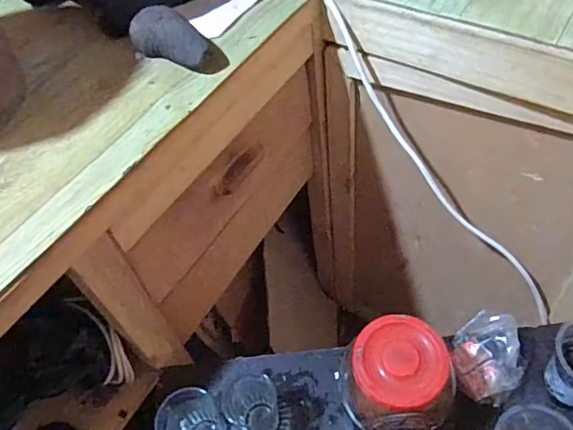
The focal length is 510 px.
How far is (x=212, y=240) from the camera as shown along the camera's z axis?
761 mm

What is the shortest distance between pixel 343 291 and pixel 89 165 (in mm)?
878

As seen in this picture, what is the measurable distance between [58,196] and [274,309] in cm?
62.2

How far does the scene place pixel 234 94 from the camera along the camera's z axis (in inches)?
25.47

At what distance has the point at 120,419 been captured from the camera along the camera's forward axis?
71.0cm

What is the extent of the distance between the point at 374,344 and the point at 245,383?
212 millimetres

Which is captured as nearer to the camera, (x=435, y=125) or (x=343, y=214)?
(x=435, y=125)

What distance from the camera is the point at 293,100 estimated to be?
2.659 feet

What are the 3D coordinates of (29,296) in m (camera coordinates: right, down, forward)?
(-0.243, 0.078, 0.497)

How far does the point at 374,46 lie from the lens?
741 mm

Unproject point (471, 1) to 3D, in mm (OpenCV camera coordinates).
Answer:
(247, -285, 663)

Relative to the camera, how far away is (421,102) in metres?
0.78

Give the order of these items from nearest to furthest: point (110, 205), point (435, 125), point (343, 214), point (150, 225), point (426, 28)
point (110, 205)
point (150, 225)
point (426, 28)
point (435, 125)
point (343, 214)

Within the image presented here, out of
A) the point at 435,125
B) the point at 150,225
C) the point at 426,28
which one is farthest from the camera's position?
the point at 435,125

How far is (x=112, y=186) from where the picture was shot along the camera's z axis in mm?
532

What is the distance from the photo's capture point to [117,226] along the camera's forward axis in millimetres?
560

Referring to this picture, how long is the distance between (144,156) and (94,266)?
0.421ft

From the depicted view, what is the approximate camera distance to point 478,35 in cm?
63.4

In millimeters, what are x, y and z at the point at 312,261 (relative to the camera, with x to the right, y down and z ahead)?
(68, 118, 1279)

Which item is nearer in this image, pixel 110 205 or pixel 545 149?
pixel 110 205

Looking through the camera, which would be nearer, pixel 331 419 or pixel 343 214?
pixel 331 419

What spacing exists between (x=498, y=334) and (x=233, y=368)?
36.1cm

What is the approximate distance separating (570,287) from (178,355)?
0.67m
